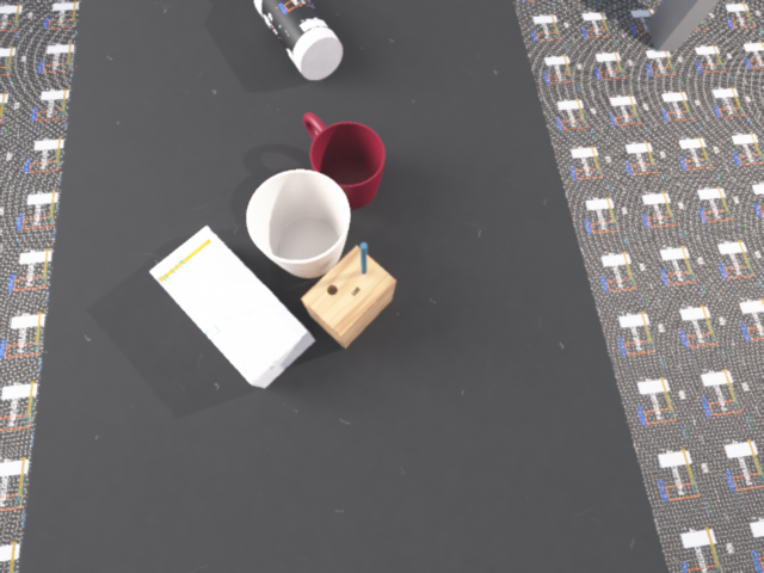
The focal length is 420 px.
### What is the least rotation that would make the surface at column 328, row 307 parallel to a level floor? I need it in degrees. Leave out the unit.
0

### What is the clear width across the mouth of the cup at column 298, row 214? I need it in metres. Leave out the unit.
0.085

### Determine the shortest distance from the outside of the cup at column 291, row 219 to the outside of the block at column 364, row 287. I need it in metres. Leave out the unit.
0.010

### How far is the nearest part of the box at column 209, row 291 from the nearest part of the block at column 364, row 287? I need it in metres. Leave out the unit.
0.014

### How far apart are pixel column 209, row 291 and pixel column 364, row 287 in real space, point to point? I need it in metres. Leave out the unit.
0.137

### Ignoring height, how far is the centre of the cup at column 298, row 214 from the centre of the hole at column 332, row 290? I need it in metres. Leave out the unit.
0.072

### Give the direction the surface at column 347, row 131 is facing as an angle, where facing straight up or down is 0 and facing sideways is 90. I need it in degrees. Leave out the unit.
87

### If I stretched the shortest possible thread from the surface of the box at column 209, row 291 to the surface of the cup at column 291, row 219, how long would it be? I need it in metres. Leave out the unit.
0.020

